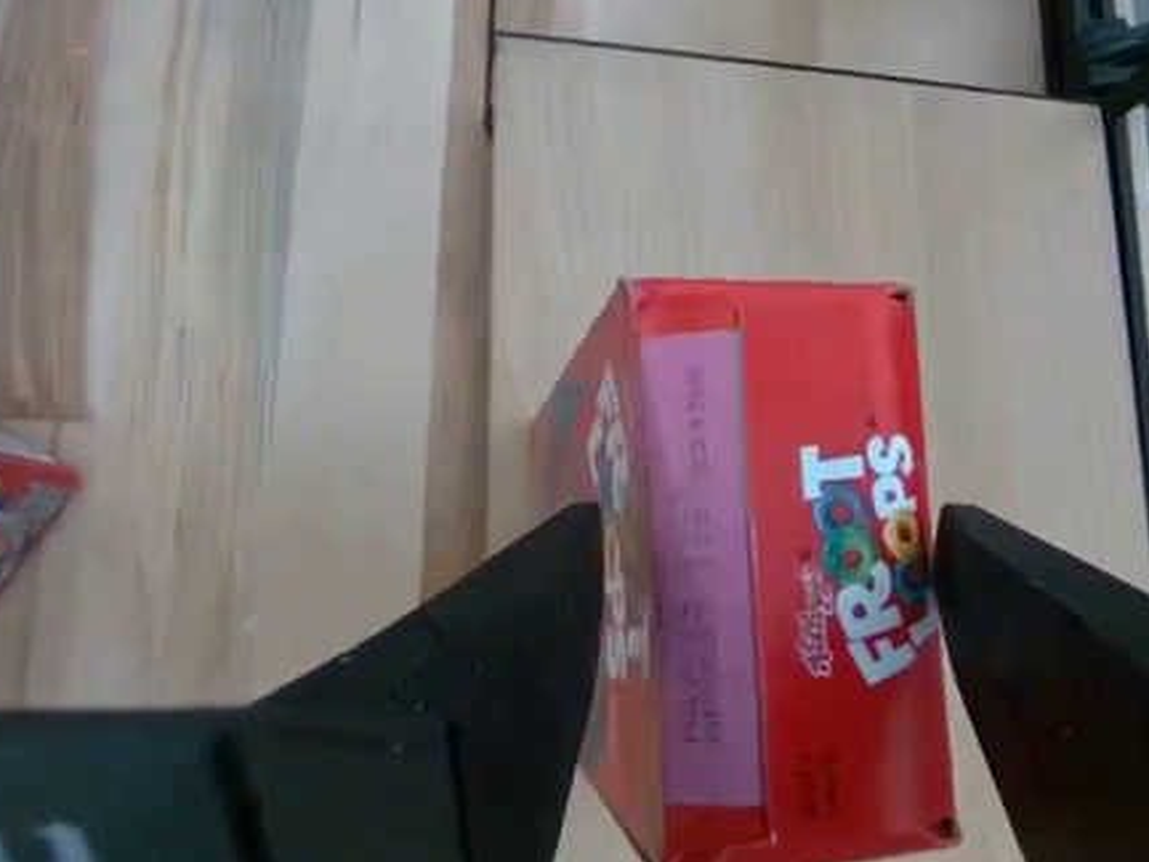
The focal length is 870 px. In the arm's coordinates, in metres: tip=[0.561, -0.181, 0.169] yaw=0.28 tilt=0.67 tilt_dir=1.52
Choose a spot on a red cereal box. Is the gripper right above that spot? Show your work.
Red cereal box: pixel (751, 575)
Spot straight below the gripper: (772, 542)
Error right in the image ≈ -0.007 m
Error up in the image ≈ -0.005 m
Image right, in the arm's axes = (cos(yaw), sin(yaw)) = (cos(0.28), sin(0.28)) = (0.961, 0.276)
Image up, in the arm's axes = (-sin(yaw), cos(yaw)) = (-0.276, 0.961)
Move = error right * image right + error up * image up = -0.007 * (0.961, 0.276) + (-0.005) * (-0.276, 0.961) = (-0.005, -0.007) m
Goal = tip + move = (0.561, -0.181) + (-0.005, -0.007) = (0.556, -0.188) m
Length of the move = sqrt((-0.005)^2 + (-0.007)^2) = 0.009 m
Lined up (within 0.02 m)? 0.009 < 0.02, so yes
